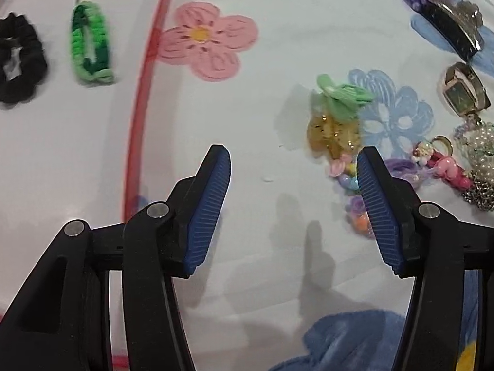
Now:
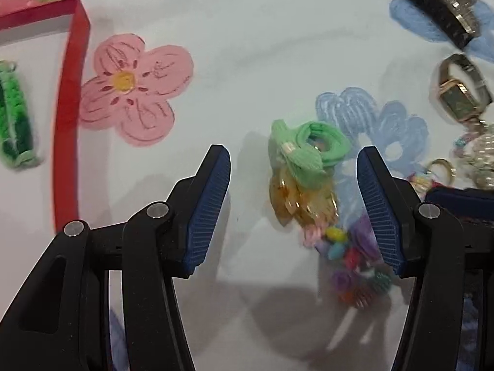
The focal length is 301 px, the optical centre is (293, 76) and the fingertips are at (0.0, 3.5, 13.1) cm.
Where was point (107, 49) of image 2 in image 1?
[187, 10]
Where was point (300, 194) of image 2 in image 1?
[334, 127]
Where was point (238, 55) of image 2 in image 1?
[293, 31]
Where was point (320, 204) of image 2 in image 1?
[349, 138]
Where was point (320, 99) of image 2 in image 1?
[351, 72]
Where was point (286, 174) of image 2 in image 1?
[326, 109]
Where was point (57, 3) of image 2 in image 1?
out of view
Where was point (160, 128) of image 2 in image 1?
[227, 71]
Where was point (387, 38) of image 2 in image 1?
[407, 41]
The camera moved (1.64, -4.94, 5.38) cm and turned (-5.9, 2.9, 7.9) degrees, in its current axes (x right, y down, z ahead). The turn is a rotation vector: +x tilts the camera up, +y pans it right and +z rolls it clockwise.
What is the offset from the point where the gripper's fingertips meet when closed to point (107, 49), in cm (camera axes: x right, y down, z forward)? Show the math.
In image 1: (187, 10)
Lens distortion: significant, but it mostly cancels in the depth
With the camera's turn undone = (187, 10) rotated by (5.9, -2.9, -7.9) degrees = (156, -8)
Parallax in y = -8 - 49 = -57 px
Pixels from centre = -8 - 76 = -84 px
Depth = (focal length * move down - pixels from centre * move ahead) / parallax = (301 * (-4.94) - (-84) * 5.38) / (-57) = (-1486.94 - (-451.92)) / (-57) = -1035.02 / (-57) = 18.2 cm
Right of the camera: about -13.1 cm
Down from the camera: about -1.9 cm
From the fingertips = (right, down, depth) - fingertips = (-13.1, -1.9, 18.2) - (0.0, 3.5, 13.1) = (-13.1, -5.4, 5.1) cm
Is that point where the fingertips would close? no
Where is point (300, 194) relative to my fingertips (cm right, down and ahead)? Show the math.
In image 1: (334, 127)
Lens distortion: small
With the camera's turn undone = (334, 127) rotated by (5.9, -2.9, -7.9) degrees = (323, 90)
Parallax in y = 90 - 194 = -104 px
Pixels from centre = 90 - 76 = 14 px
Depth = (focal length * move down - pixels from centre * move ahead) / parallax = (301 * (-4.94) - 14 * 5.38) / (-104) = (-1486.94 - 75.32) / (-104) = -1562.26 / (-104) = 15.0 cm
Right of the camera: about 0.4 cm
Down from the camera: about 6.3 cm
From the fingertips = (right, down, depth) - fingertips = (0.4, 6.3, 15.0) - (0.0, 3.5, 13.1) = (0.4, 2.8, 1.9) cm
Is that point where the fingertips would close? no
